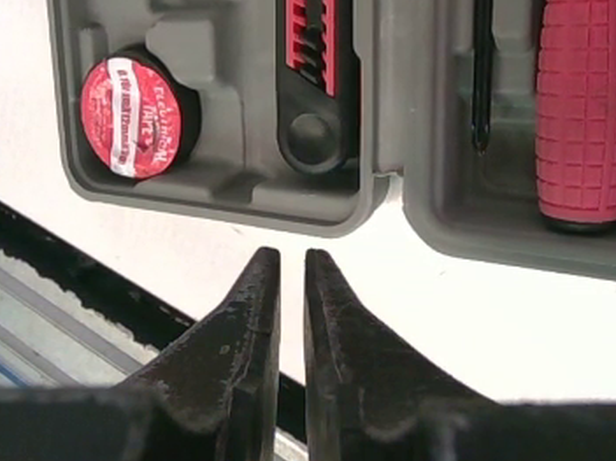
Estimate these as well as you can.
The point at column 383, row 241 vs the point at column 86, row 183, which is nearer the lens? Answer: Comparing the point at column 383, row 241 with the point at column 86, row 183, the nearer to the camera is the point at column 383, row 241.
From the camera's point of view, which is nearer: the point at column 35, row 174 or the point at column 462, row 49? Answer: When the point at column 35, row 174 and the point at column 462, row 49 are compared by distance to the camera, the closer is the point at column 462, row 49.
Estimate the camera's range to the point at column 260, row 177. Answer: Seen from the camera, the point at column 260, row 177 lies at a depth of 22.0 centimetres.
